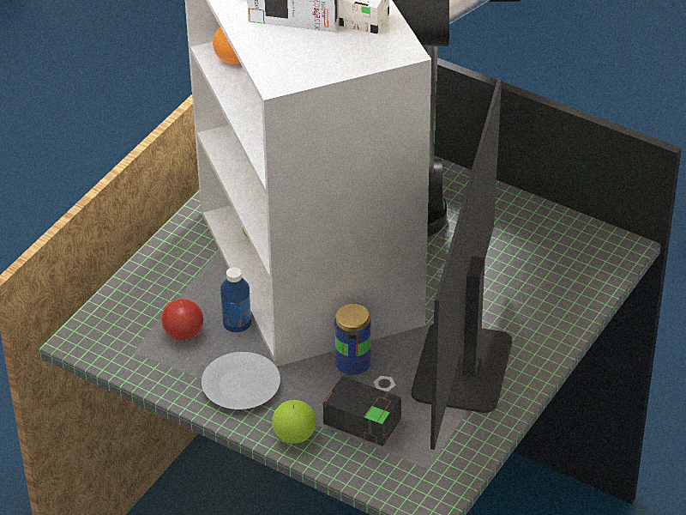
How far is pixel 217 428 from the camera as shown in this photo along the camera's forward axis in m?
4.023

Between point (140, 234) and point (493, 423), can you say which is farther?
point (140, 234)

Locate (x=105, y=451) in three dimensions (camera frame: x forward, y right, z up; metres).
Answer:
(4.743, -0.539, -0.440)

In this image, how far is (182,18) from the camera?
6.362 meters

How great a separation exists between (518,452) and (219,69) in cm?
145.1

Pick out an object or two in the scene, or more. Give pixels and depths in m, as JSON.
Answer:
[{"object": "monitor", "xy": [459, 302], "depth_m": 3.878}, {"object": "plate", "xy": [240, 380], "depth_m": 4.108}]

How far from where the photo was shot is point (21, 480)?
16.510 ft

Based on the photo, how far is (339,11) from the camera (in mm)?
3806

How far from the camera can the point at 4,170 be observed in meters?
5.858

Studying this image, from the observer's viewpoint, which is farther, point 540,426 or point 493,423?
point 540,426

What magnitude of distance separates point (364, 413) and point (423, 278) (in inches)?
12.70

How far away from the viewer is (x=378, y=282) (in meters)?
4.088

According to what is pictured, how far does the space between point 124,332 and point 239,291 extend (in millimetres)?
259

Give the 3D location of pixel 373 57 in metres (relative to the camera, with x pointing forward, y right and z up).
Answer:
(3.762, 0.055, 0.360)

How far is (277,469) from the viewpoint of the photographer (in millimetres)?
3977

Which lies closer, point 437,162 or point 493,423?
point 493,423

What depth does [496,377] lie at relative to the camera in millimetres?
4100

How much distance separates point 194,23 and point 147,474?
1.308 meters
